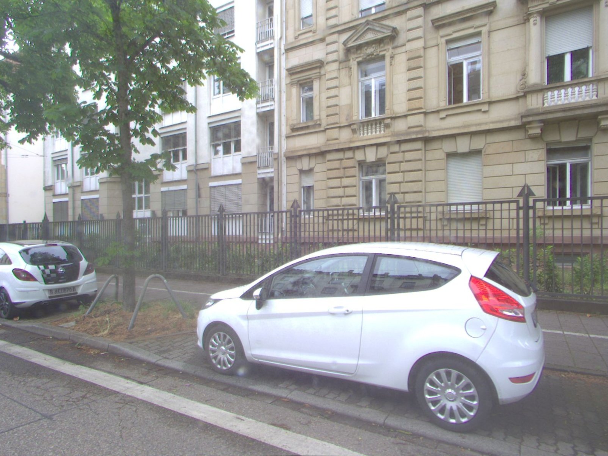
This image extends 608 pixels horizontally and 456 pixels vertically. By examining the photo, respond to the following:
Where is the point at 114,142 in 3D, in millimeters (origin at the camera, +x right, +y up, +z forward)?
(-3419, 1481, 6685)

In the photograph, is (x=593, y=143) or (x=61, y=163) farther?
(x=61, y=163)

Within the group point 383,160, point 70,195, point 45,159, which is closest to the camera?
point 383,160

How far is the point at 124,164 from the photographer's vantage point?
6522mm

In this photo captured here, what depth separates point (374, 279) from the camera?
3.54 m

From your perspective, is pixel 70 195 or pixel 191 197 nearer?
pixel 191 197

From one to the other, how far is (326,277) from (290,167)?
39.3 ft

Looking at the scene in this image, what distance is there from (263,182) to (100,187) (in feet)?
43.4

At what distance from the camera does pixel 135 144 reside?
6671 millimetres

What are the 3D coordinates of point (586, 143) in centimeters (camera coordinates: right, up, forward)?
(855, 246, 1149)

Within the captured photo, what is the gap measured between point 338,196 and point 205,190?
7.70m

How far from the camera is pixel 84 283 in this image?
800 cm

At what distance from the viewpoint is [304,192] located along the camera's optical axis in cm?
1685

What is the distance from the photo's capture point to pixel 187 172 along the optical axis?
66.8 feet

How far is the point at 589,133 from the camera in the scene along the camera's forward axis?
37.1 feet

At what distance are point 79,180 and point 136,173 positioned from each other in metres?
23.1

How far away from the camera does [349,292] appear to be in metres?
5.01

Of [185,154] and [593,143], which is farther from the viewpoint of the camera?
[185,154]

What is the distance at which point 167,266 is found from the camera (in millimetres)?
12120

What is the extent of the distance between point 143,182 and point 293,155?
10275 millimetres

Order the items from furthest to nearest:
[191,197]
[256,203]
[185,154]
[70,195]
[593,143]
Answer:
[70,195]
[185,154]
[191,197]
[256,203]
[593,143]

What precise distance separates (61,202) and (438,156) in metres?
26.1

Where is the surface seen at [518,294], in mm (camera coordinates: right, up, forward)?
(1738, -519, 3049)
